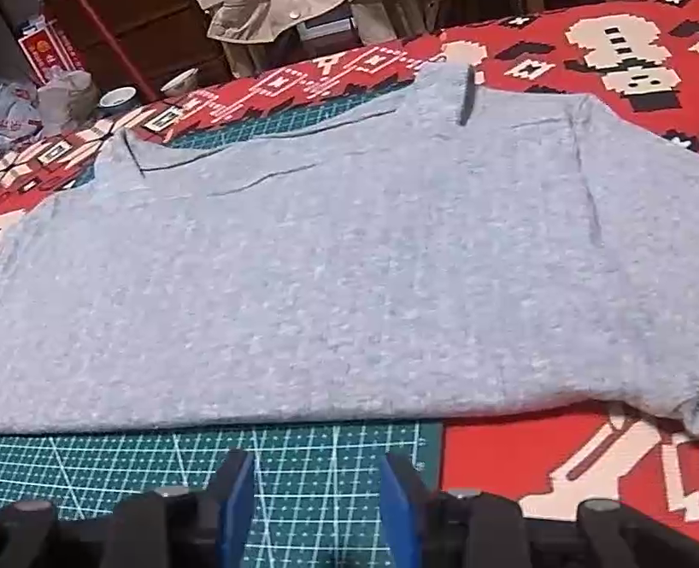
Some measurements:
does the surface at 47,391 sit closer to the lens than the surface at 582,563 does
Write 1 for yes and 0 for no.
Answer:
0
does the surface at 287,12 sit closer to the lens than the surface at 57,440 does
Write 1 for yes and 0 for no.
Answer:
0
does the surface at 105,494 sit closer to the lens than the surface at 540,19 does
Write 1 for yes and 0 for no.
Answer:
1
